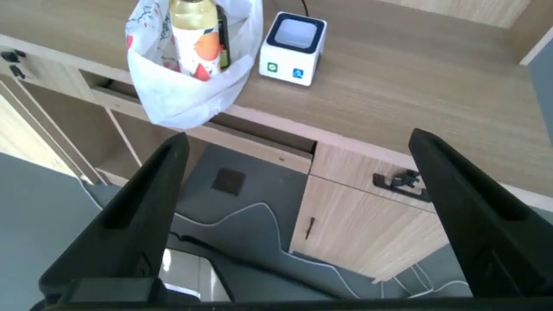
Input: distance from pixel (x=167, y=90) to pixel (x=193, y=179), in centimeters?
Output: around 82.2 cm
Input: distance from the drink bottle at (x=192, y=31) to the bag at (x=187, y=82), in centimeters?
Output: around 6.8 cm
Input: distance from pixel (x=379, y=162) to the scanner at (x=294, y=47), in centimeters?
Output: around 23.6 cm
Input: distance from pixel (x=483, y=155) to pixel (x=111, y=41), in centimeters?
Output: around 68.3 cm
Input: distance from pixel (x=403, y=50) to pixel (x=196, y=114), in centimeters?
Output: around 44.1 cm
